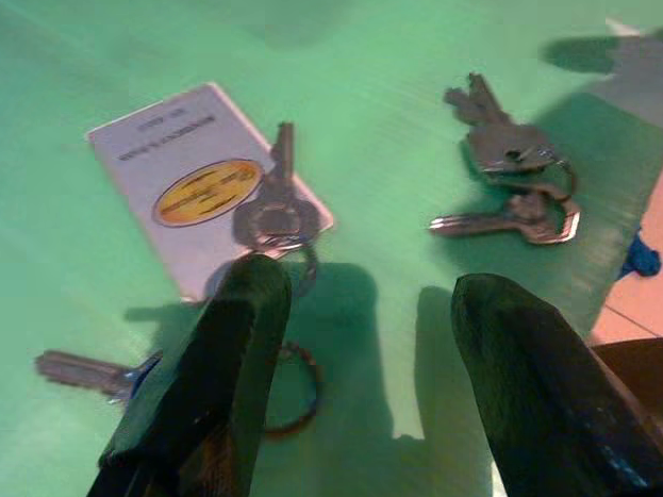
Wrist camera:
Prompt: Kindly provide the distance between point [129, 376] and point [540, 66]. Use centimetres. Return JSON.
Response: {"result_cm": 17.8}

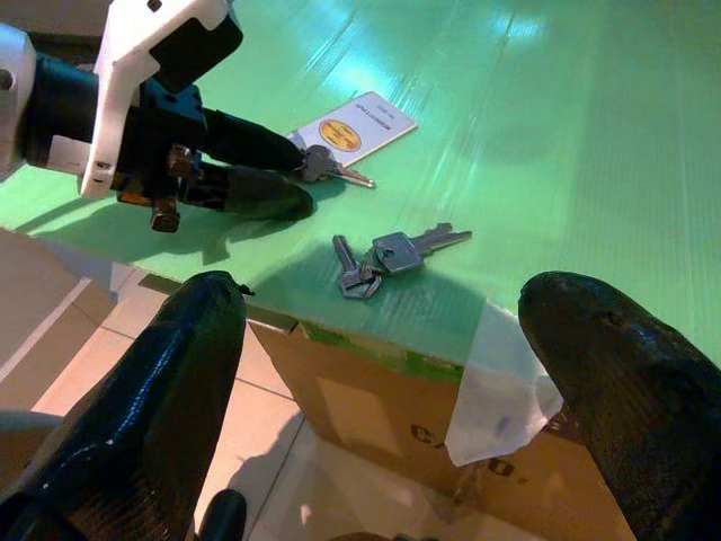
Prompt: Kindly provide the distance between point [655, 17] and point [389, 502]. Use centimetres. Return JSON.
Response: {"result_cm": 68.0}

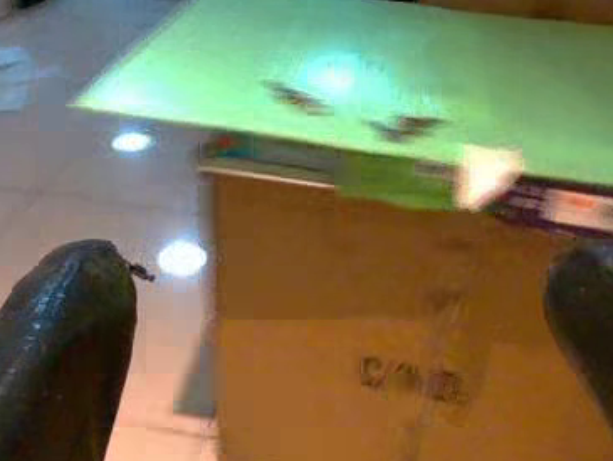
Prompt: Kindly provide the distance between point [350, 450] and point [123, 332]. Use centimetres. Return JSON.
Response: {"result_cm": 84.8}

